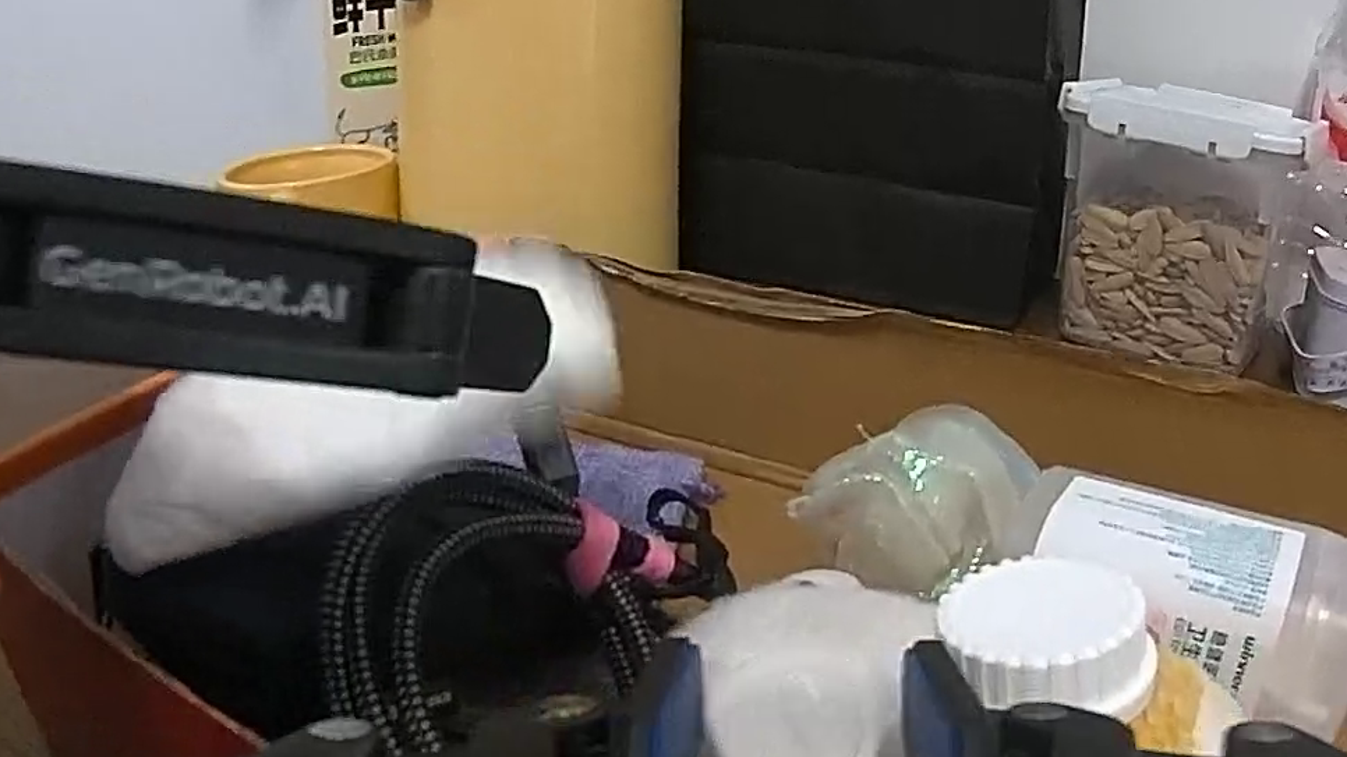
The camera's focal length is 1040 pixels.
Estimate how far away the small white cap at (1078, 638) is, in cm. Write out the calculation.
True span: about 3.9 cm
Endpoints: (937, 626), (1157, 645)
Span in pixels = sqrt((1157 - 937)^2 + (645 - 626)^2) = 221 px
Distance from the camera = focal length * true span / span in pixels = 1040 * 3.9 / 221 = 18.4 cm
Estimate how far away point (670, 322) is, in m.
0.35
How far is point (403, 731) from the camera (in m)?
0.17
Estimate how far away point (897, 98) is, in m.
0.50
